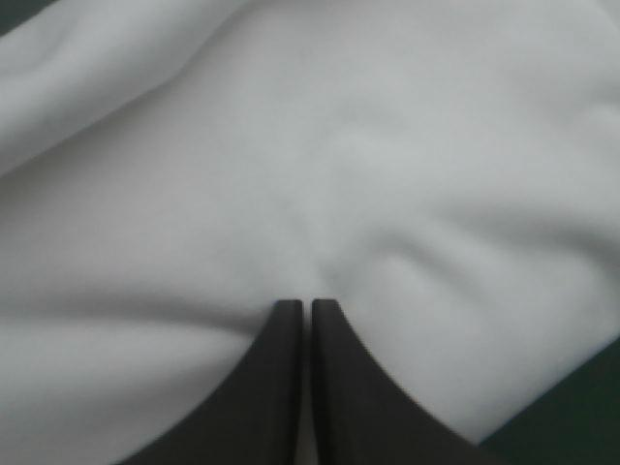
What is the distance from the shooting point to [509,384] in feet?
0.430

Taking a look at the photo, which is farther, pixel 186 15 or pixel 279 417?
pixel 186 15

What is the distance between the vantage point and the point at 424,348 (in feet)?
0.422

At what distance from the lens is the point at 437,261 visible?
0.133 meters

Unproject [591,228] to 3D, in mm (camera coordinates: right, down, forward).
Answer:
(82, 6, 139)

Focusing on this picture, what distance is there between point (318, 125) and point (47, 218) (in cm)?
7.3

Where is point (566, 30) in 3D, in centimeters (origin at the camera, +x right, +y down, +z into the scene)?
(8.1, -5.6, 15.1)

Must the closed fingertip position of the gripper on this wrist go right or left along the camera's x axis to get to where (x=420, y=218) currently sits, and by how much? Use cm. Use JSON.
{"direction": "right", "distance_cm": 3.0}

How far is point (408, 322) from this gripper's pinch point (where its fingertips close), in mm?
27

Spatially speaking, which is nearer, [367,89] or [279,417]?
[279,417]

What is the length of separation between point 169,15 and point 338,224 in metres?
0.069

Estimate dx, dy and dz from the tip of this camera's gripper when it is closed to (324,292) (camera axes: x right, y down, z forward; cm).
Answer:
(0.3, -0.9, 0.7)

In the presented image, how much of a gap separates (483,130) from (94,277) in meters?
0.114

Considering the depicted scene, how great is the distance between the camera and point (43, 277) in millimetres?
115

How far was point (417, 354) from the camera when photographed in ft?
0.420

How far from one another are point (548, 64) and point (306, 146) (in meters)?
0.081

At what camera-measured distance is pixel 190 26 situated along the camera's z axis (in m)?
0.126

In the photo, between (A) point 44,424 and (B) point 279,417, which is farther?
(A) point 44,424

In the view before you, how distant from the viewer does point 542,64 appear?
148mm

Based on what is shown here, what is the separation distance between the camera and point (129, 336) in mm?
117

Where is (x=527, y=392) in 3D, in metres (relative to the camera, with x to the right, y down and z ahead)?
(0.061, 0.051, 0.133)

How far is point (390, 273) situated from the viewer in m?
0.131

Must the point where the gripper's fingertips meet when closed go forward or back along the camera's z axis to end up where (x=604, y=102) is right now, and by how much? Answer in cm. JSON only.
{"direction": "forward", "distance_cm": 3.1}

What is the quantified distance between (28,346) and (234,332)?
4.7cm

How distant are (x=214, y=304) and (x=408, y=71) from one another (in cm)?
8.6
